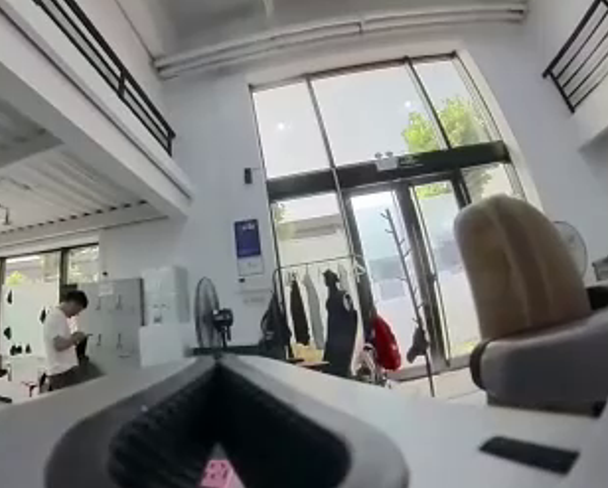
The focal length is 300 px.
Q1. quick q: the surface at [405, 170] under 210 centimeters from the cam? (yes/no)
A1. No

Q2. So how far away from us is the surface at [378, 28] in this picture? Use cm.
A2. 412.7 centimeters

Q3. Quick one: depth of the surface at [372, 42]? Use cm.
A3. 430.5 centimeters

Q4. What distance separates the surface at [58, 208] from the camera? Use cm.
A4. 317.7 centimeters

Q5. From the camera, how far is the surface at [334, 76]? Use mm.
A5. 4621 millimeters

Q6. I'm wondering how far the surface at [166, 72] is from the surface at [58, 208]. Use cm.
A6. 271.2 centimeters

